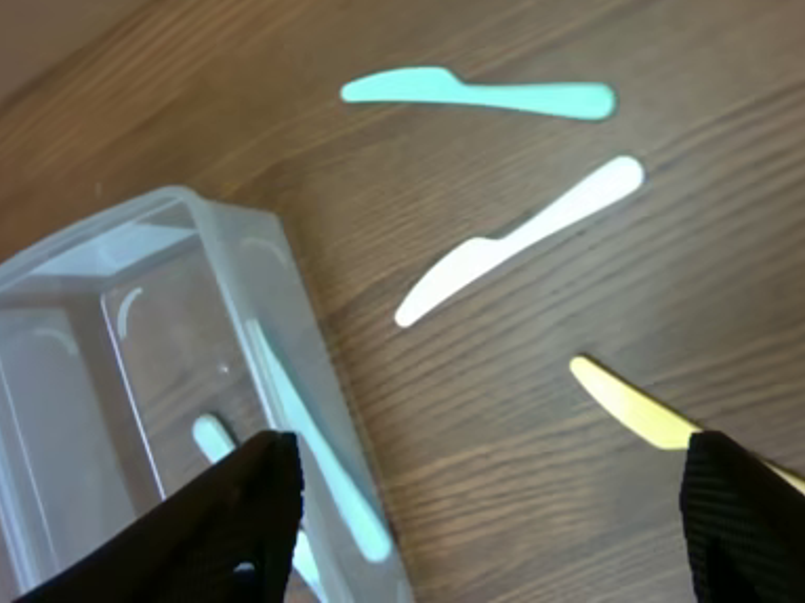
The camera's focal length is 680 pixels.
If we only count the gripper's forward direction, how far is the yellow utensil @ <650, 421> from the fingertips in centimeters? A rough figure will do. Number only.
24
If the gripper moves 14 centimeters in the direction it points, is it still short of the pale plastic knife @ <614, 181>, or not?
Yes.
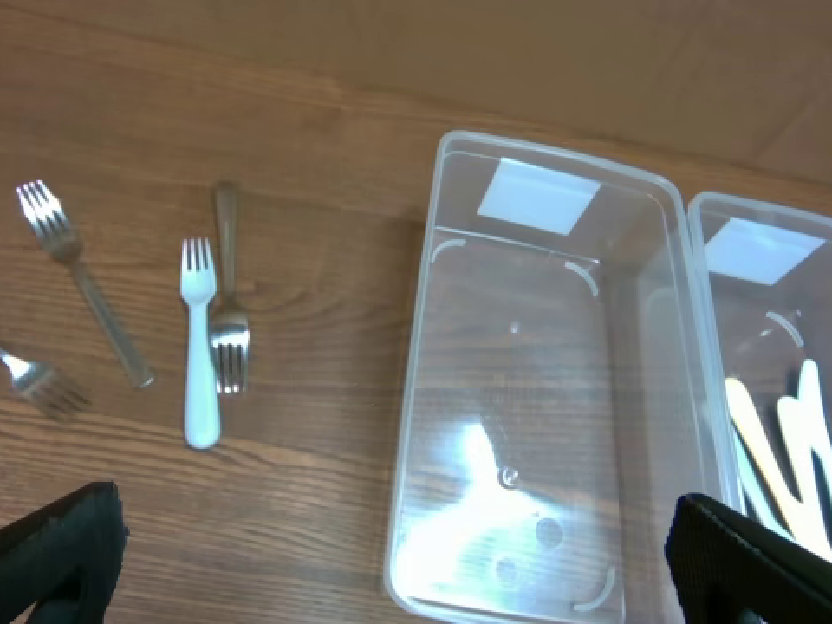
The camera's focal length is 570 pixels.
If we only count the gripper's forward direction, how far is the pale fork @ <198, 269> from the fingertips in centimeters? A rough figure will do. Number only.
32
